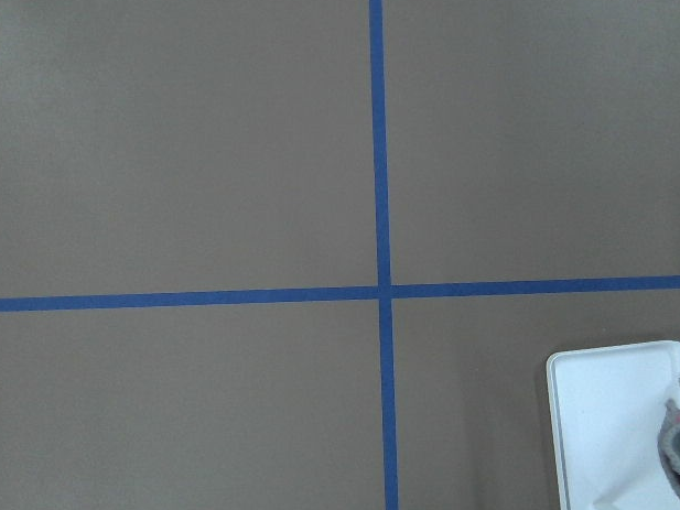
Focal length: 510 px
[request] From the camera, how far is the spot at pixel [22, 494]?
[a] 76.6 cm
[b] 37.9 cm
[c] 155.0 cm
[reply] b
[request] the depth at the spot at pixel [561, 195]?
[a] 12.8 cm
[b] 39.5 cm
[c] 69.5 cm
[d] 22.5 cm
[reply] b
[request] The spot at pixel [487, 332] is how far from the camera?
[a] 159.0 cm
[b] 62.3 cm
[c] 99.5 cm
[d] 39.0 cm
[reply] d
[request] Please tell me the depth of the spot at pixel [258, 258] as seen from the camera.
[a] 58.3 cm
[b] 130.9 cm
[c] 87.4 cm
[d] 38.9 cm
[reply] d
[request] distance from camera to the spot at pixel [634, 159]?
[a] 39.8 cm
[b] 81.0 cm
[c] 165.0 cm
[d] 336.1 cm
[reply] a
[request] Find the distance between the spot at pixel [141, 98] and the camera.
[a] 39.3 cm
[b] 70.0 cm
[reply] a
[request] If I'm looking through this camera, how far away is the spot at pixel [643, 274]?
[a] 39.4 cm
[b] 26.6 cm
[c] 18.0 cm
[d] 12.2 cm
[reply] a
